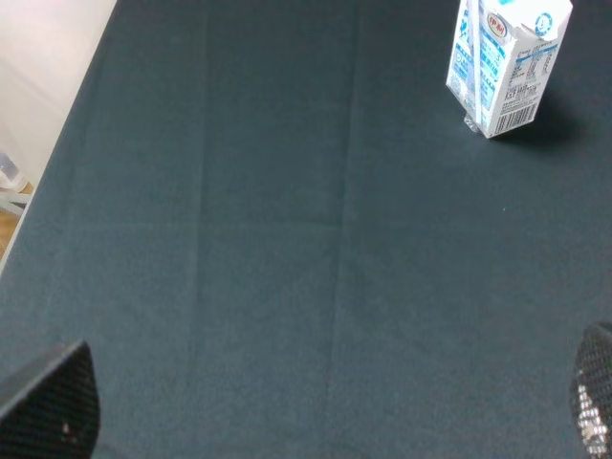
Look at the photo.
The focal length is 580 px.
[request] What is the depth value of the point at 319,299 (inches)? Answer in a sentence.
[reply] From the viewpoint of this photo, the point at 319,299 is 15.2 in away.
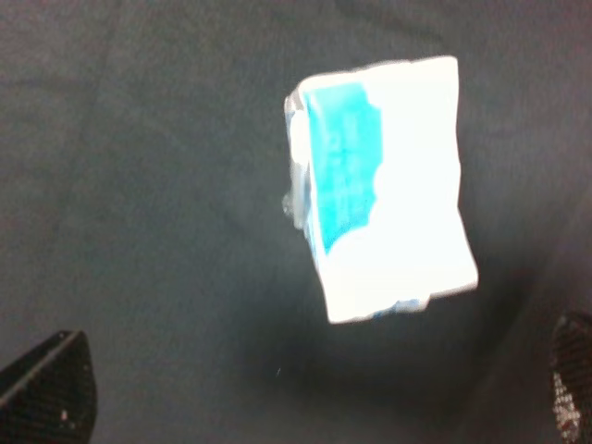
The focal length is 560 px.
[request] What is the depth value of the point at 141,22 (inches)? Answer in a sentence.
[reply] From the viewpoint of this photo, the point at 141,22 is 9.5 in away.
